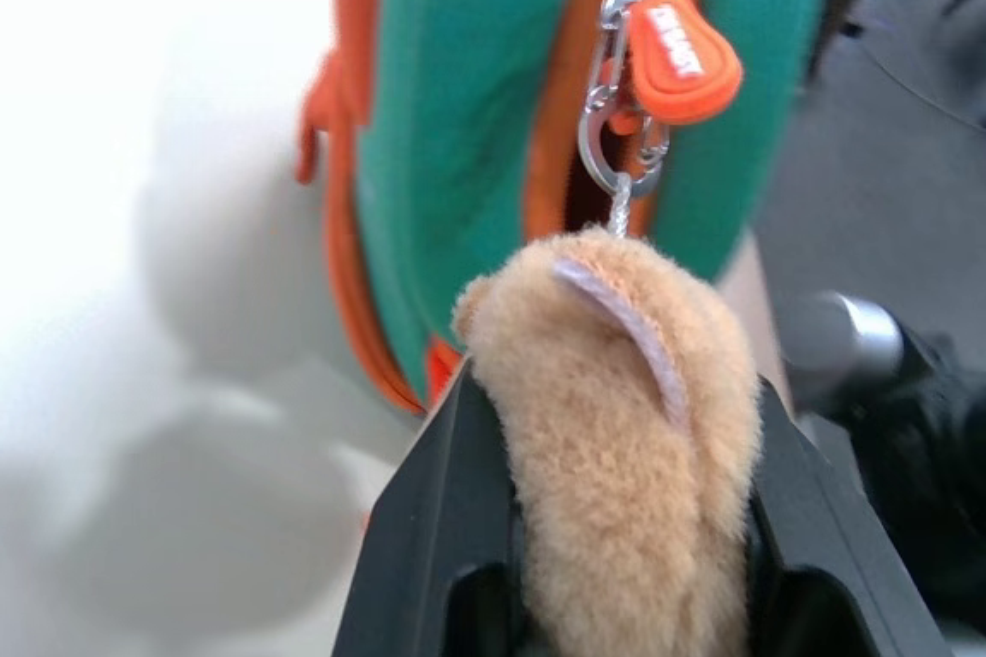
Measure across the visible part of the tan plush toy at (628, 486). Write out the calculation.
True size ~ 2.3 cm
Edges: (523, 514), (757, 454)
Apparent size = sqrt((757 - 523)**2 + (514 - 454)**2) = 242 px
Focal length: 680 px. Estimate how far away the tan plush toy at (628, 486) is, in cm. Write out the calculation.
Distance from the camera = focal length * true size / apparent size = 680 * 2.3 / 242 = 6.5 cm
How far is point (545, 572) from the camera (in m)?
0.061
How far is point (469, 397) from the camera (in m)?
0.073
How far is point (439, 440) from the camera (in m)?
0.070
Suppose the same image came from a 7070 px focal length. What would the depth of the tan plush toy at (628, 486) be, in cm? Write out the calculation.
Distance from the camera = focal length * true size / apparent size = 7070 * 2.3 / 242 = 67.2 cm
